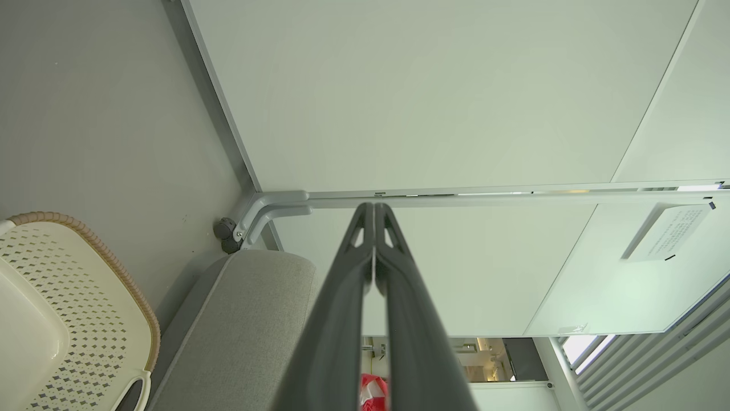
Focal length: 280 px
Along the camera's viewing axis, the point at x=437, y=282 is 122.6 centimetres out.
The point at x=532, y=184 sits 87.8 centimetres from the camera.
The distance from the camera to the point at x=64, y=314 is 40.0 centimetres.
